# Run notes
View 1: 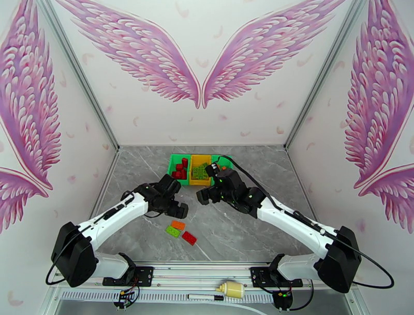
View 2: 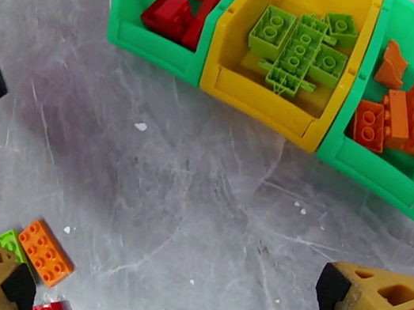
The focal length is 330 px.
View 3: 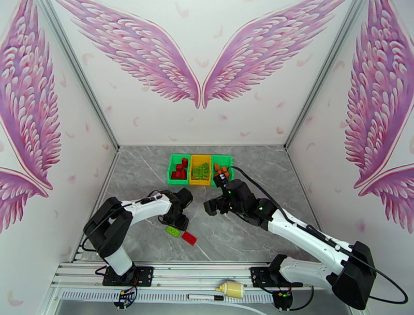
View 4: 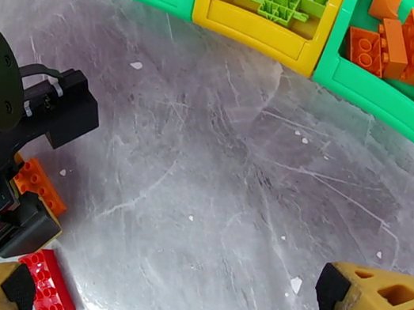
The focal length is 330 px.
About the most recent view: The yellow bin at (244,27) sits 9.1 inches from the gripper's fingertips.
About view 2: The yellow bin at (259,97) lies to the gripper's right.
